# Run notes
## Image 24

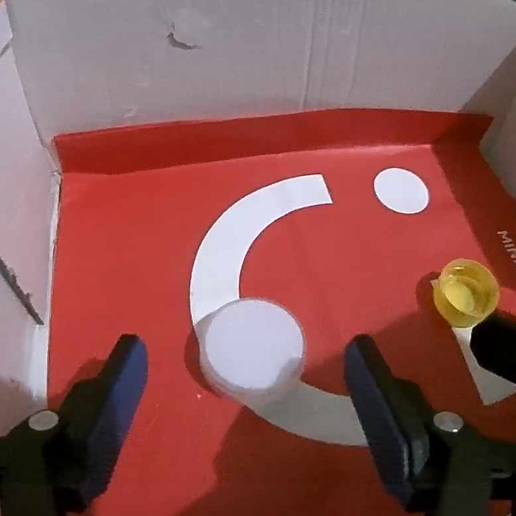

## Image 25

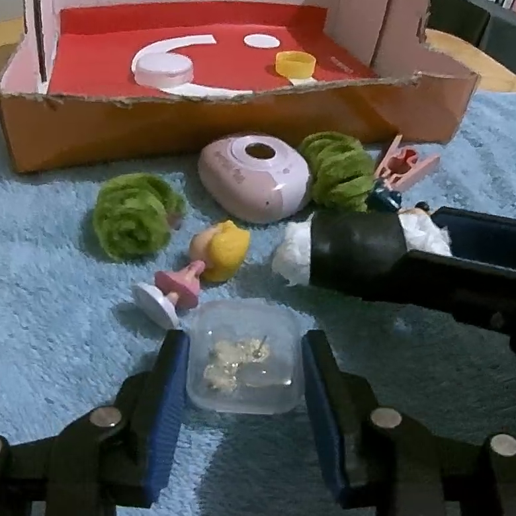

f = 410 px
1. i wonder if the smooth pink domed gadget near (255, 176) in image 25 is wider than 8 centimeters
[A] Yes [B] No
[B] No
